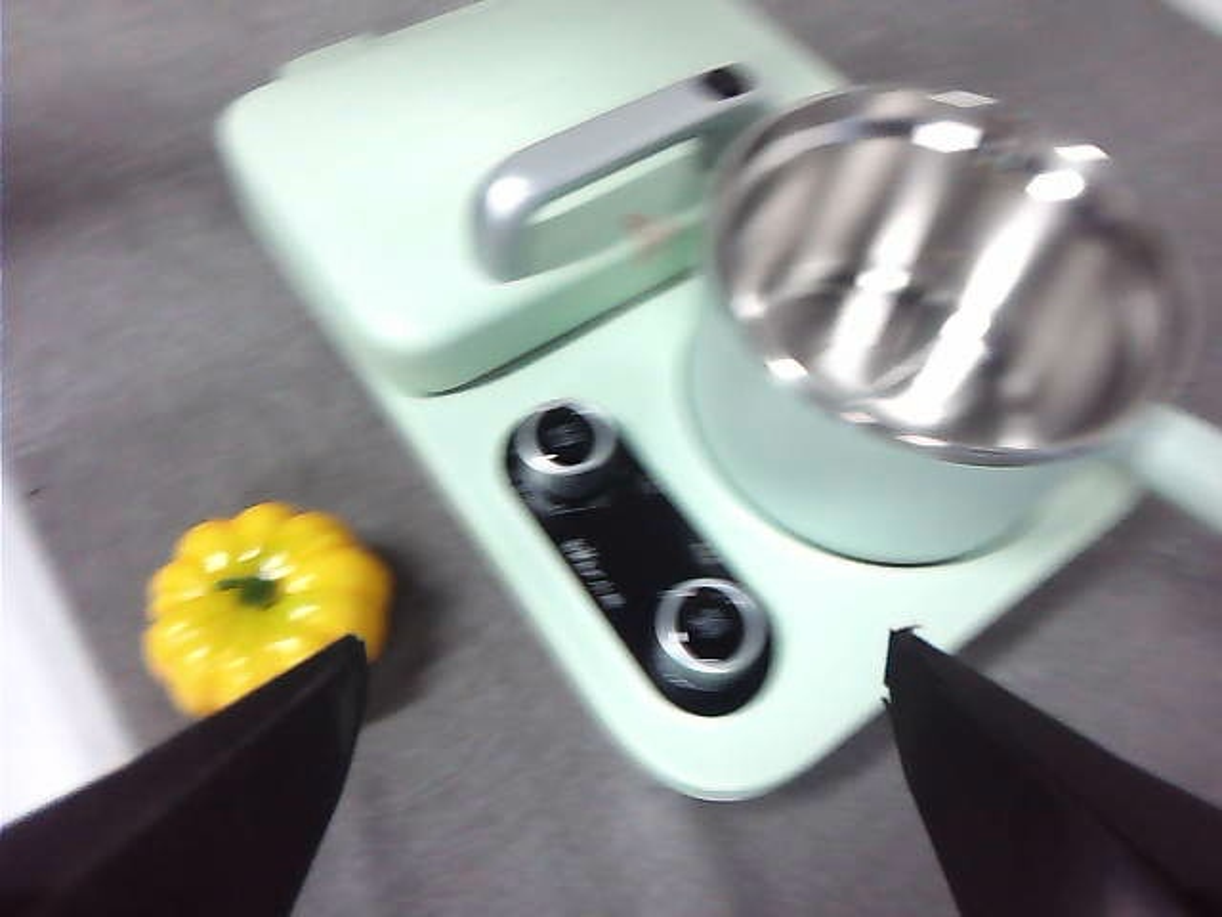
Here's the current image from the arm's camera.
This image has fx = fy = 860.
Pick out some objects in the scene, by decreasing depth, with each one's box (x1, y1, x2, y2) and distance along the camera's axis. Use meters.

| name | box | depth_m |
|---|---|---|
| mint green toy stove | [218, 0, 1136, 799] | 0.346 |
| yellow pumpkin | [143, 502, 391, 716] | 0.304 |

